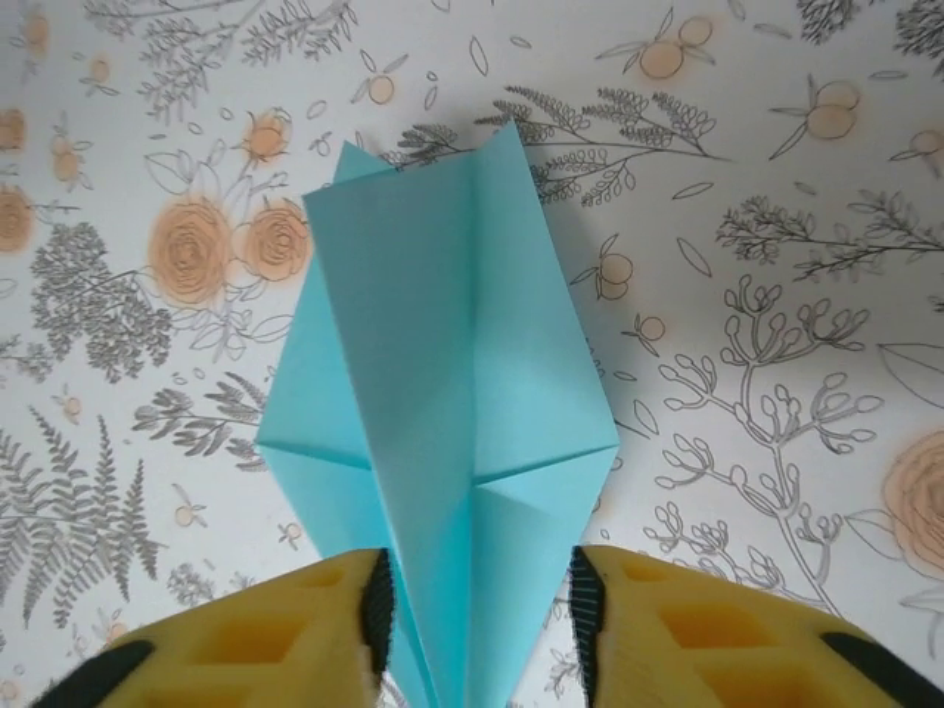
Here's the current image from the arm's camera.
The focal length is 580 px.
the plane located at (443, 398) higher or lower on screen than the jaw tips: Higher.
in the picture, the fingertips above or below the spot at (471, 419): Below.
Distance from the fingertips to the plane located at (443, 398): 8 centimeters.
